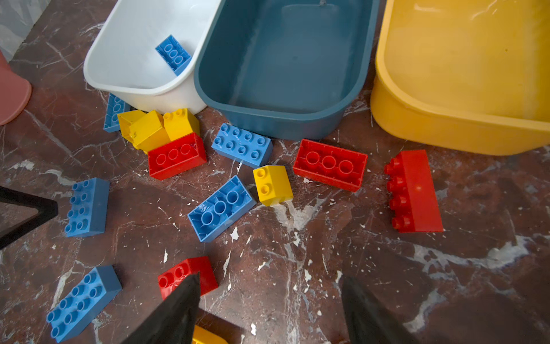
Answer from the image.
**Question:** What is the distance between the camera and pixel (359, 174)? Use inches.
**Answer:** 7.1 in.

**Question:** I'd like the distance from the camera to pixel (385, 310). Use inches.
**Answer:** I'd estimate 2.8 in.

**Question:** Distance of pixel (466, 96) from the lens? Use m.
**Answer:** It's roughly 0.198 m from the lens.

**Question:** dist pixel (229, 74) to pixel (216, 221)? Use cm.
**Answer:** I get 16.9 cm.

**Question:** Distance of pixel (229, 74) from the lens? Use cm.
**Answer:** It's about 24.5 cm away.

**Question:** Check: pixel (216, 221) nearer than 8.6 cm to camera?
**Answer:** no

